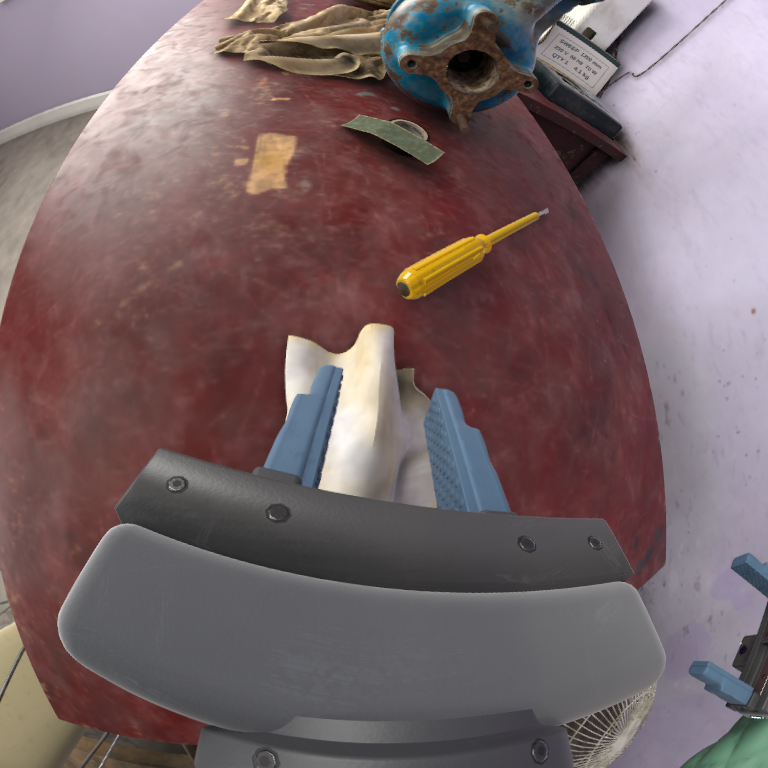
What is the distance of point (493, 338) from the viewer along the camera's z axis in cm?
23.8

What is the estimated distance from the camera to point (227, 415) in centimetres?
17.1

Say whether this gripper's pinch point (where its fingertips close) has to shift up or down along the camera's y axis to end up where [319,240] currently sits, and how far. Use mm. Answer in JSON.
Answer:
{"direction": "up", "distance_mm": 104}

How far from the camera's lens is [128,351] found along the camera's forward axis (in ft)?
0.522

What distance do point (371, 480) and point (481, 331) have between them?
0.141 meters

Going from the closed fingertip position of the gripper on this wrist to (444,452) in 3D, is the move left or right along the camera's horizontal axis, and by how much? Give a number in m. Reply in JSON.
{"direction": "right", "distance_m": 0.021}

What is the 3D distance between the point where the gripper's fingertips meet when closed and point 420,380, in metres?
0.063

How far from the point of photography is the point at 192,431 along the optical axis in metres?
0.163

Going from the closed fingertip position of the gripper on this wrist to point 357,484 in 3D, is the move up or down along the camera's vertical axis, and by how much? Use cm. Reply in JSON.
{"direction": "down", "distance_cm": 4.1}

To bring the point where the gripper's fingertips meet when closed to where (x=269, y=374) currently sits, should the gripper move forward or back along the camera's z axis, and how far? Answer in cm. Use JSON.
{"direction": "forward", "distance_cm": 3.1}

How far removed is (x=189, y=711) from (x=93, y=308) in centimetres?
22.8

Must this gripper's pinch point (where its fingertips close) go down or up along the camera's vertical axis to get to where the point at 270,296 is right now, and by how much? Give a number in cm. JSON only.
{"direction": "up", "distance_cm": 6.0}

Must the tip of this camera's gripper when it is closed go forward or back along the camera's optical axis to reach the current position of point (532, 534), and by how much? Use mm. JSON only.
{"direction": "back", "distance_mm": 89}

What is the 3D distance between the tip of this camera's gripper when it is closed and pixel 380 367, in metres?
0.020

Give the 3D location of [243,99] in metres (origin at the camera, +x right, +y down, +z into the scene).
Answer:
(-0.141, -0.285, 0.230)

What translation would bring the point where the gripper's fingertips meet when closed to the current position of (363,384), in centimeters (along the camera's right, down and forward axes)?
(-1.1, -0.5, 1.9)

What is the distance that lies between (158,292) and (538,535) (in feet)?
0.739

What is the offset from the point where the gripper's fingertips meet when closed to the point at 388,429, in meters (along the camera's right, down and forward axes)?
(0.002, 0.017, 0.017)

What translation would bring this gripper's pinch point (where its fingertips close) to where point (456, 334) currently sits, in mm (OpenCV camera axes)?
(50, -40, 76)

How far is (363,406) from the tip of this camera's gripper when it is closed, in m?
0.019
